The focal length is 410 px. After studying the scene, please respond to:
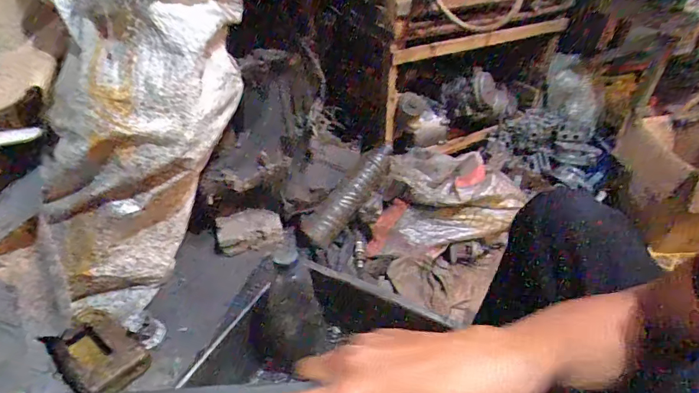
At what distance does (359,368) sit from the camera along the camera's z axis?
232 millimetres

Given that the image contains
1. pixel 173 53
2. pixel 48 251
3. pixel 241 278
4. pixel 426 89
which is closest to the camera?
pixel 173 53

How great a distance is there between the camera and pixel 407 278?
90.9 centimetres

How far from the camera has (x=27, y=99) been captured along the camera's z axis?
2.273 ft

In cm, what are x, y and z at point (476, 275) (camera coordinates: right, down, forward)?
(30.8, 19.3, 100.2)

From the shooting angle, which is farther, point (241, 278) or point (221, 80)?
point (241, 278)

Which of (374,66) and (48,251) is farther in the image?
(374,66)

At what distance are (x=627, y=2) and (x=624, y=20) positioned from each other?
0.06 metres

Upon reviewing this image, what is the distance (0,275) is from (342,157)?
0.74 metres

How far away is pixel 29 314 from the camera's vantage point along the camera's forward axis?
81.2cm

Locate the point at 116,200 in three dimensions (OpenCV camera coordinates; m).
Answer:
(-0.440, 0.007, 0.779)

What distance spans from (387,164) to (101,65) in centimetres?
65.4

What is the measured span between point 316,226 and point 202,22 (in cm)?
56.2

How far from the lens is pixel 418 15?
937mm

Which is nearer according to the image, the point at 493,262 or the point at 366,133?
the point at 493,262

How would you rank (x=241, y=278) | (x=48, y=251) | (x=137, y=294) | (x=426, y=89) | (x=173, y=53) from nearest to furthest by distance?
(x=173, y=53), (x=48, y=251), (x=137, y=294), (x=241, y=278), (x=426, y=89)

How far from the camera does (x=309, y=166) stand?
1064mm

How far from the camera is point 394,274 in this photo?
0.92 metres

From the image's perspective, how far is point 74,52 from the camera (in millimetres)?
680

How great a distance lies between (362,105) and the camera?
1105 millimetres

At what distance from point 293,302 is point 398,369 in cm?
41.1

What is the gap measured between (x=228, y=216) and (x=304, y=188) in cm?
20.9

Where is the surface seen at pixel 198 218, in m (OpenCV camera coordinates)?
(-0.382, 0.054, 1.041)
